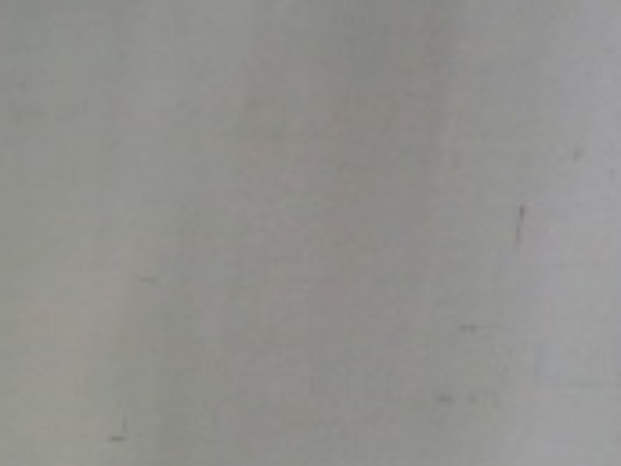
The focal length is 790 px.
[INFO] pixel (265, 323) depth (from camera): 0.274 m
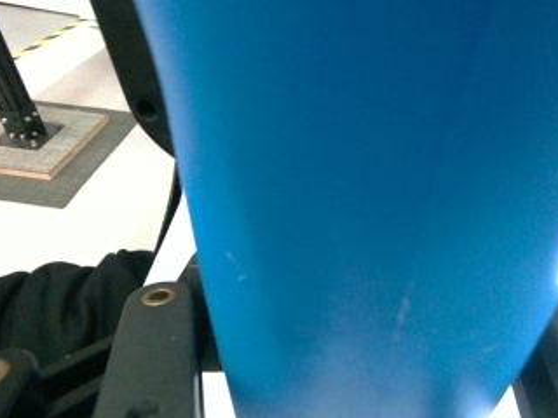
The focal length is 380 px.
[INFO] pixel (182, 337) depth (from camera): 0.068 m
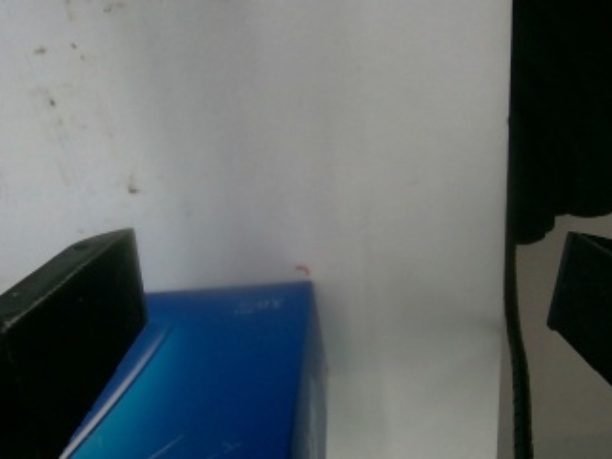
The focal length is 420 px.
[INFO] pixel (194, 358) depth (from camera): 0.249 m
